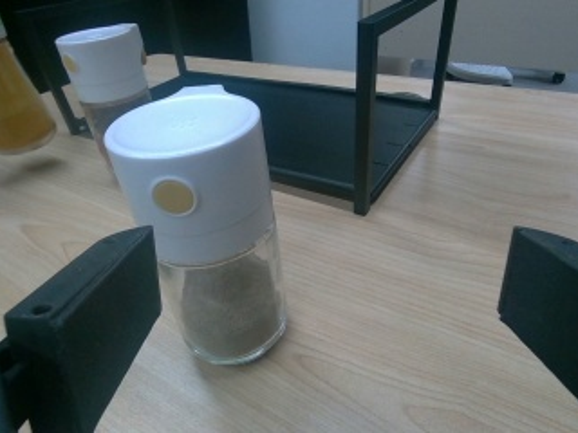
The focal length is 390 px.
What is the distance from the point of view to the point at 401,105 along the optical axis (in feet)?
1.474

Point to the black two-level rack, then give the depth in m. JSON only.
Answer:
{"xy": [363, 116], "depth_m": 0.248}

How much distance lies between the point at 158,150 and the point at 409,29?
172.4 centimetres

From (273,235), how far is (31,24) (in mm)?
421

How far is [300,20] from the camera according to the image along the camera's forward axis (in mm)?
1768

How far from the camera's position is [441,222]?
0.936 feet

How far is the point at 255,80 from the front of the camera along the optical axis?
22.43 inches

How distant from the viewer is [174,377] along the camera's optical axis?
0.673ft

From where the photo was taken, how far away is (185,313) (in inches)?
6.85

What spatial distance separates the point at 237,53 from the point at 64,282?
183.8 cm

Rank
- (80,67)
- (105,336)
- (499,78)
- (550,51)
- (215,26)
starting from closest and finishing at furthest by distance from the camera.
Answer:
(105,336) → (80,67) → (550,51) → (215,26) → (499,78)

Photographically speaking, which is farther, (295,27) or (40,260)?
(295,27)

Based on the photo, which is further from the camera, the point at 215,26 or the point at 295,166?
the point at 215,26

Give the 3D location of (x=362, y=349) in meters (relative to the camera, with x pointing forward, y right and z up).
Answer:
(0.207, 0.039, -0.070)

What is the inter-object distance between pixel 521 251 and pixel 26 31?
0.514 m

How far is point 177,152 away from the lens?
12.4 cm

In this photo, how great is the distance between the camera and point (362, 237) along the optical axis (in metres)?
0.283

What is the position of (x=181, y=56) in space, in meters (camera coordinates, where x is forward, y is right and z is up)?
(0.602, -0.164, 0.245)
